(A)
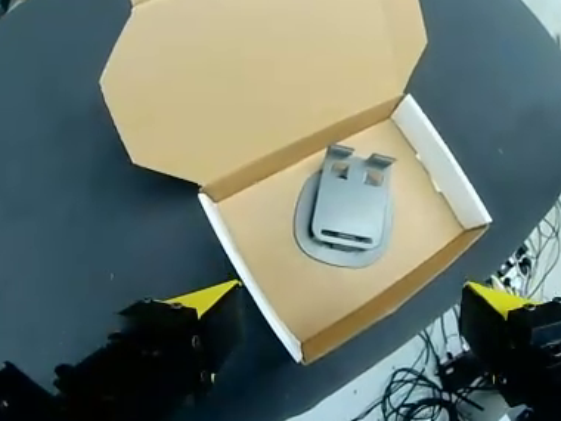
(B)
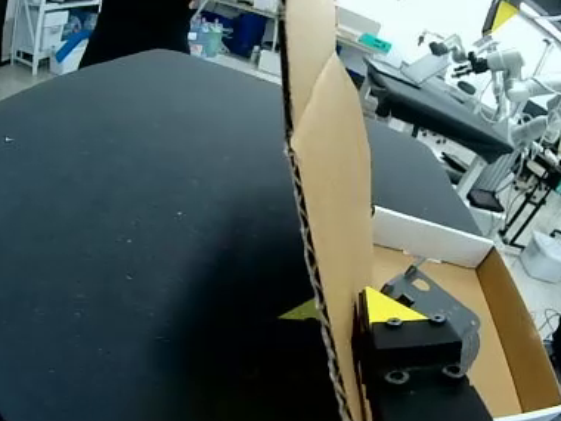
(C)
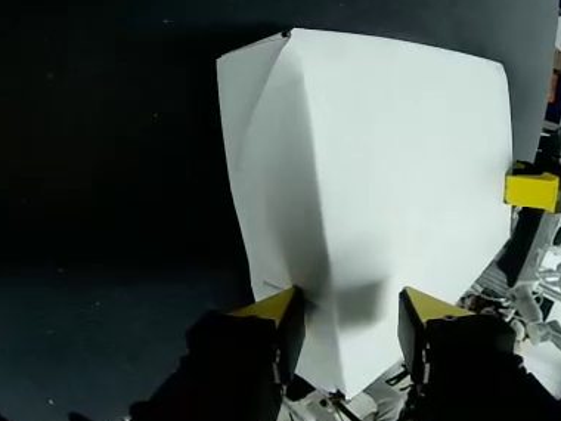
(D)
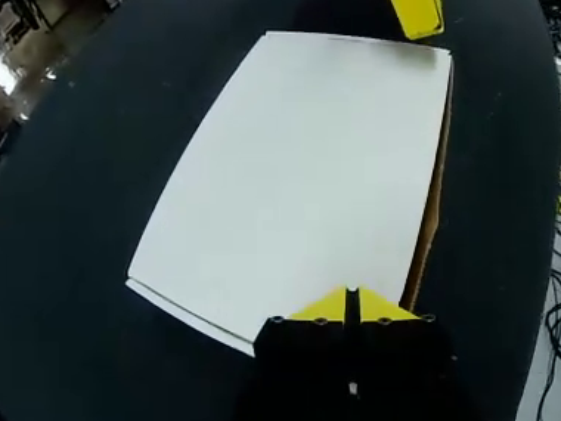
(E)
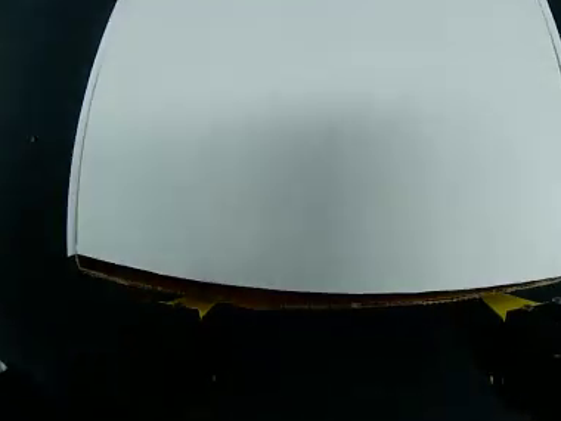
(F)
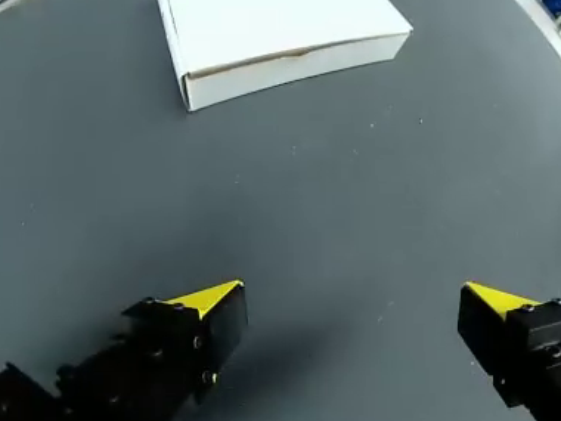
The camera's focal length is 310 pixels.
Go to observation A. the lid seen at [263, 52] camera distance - 7.7 inches
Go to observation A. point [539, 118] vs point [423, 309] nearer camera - point [423, 309]
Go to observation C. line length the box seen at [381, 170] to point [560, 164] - 9.4 inches
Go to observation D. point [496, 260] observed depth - 5.6 inches
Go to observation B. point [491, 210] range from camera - 60.3 inches
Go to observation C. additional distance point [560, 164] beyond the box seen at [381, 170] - 3.9 inches
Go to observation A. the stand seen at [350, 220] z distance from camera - 9.5 inches
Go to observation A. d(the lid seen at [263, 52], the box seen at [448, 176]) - 7.3 inches
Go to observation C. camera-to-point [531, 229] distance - 37.6 inches
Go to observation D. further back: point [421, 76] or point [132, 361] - point [132, 361]
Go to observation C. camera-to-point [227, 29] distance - 4.2 inches
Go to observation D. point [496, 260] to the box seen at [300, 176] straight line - 4.7 inches
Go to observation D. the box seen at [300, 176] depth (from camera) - 5.3 inches
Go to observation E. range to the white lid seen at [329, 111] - 3.0 inches
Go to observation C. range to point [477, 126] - 5.6 inches
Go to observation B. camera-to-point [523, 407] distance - 5.9 inches
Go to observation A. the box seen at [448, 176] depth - 9.6 inches
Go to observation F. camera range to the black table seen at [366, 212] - 8.3 inches
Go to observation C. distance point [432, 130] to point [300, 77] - 2.5 inches
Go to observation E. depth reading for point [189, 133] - 3.3 inches
